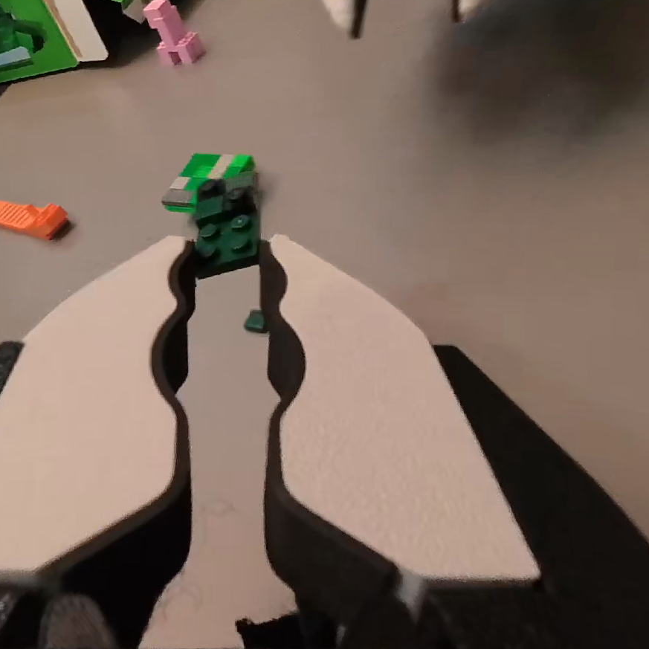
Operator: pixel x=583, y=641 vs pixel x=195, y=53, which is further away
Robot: Pixel x=195, y=53
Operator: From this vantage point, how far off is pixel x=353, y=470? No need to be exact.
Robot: 8 cm
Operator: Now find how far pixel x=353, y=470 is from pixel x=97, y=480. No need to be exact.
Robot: 3 cm
